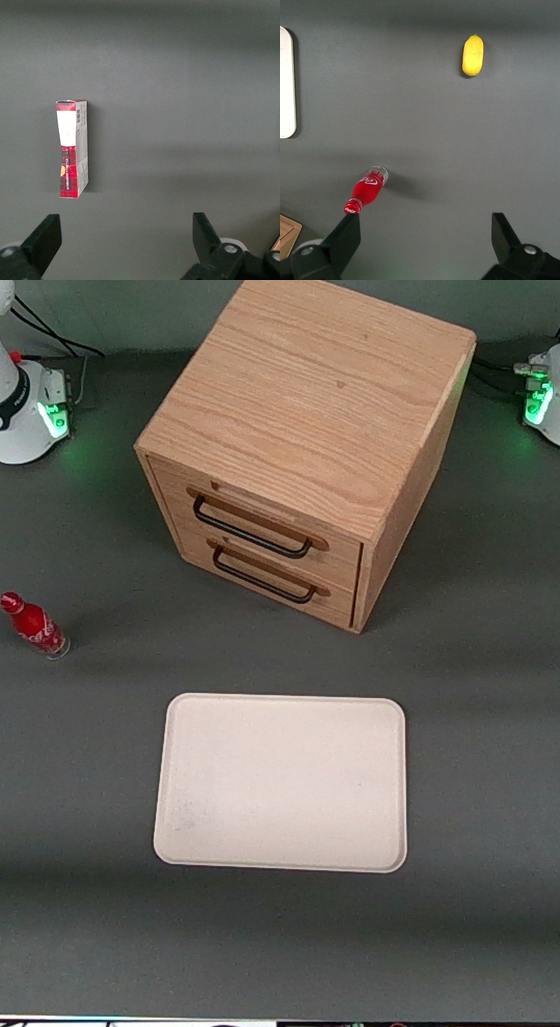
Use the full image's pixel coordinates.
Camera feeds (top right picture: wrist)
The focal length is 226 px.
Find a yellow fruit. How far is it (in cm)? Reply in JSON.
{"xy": [473, 55], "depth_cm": 49.2}
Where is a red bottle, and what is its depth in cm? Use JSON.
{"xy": [366, 190], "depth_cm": 47.0}
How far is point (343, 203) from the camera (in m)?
0.61
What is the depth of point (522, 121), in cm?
57.1
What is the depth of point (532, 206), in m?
0.62
